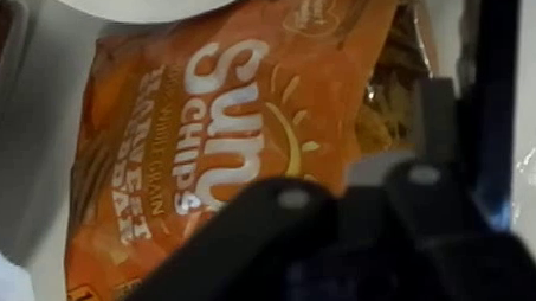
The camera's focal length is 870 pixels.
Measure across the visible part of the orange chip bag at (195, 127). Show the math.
Actual size ≈ 14.7 cm
Edges: (70, 196), (420, 6)
Size in the image = √((420 - 70)² + (196 - 6)²) = 398 px
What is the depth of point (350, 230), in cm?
12.2
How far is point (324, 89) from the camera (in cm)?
25.2
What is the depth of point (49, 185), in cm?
37.2
